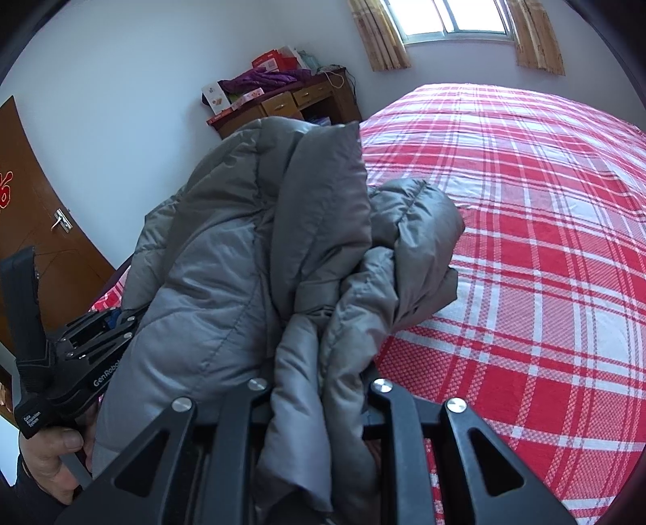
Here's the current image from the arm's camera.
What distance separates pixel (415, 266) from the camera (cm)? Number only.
11

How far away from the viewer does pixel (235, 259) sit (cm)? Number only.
13

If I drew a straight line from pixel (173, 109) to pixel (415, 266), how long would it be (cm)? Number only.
189

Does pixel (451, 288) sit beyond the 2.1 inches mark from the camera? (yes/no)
Yes.

